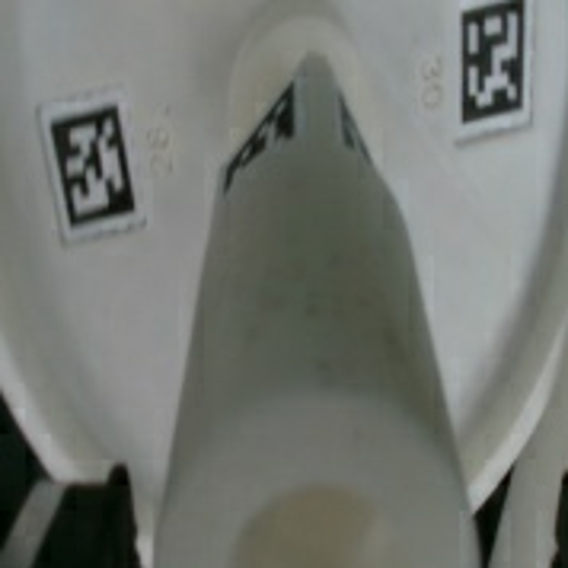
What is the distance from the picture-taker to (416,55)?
0.498 ft

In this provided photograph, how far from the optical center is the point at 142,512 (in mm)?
183

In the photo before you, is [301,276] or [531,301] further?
[531,301]

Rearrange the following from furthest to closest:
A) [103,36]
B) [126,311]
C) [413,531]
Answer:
[126,311] → [103,36] → [413,531]

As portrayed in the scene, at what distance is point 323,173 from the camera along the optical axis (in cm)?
8.2

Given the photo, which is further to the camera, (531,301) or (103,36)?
(531,301)

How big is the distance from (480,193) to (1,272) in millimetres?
150

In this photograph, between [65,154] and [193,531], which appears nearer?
[193,531]

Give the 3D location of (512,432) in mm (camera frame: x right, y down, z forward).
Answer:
(79, 29, 173)

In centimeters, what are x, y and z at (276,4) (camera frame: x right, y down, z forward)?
(-0.2, -4.6, 14.6)

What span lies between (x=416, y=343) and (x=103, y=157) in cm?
11.6

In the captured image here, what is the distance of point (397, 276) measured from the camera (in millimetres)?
74

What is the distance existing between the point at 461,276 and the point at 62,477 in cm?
13.6

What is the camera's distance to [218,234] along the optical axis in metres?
0.087

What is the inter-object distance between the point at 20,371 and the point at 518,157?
162 millimetres

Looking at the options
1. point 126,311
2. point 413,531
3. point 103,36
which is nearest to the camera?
point 413,531

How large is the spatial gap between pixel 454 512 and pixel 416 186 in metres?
0.109

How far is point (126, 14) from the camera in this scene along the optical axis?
5.73 inches

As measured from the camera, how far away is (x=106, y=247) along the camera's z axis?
16.2cm

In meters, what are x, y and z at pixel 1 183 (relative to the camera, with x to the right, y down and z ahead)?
(-0.083, -0.017, 0.153)

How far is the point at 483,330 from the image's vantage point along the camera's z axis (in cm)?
17.5

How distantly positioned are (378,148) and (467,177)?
1.21 inches

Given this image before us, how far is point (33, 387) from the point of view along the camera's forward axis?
164 mm
